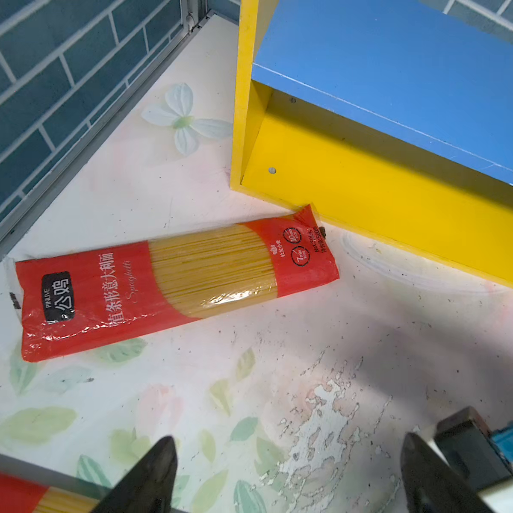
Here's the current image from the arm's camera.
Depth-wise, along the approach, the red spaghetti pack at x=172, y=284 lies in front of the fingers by seven inches.
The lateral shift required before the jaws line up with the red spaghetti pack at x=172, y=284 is four inches left.
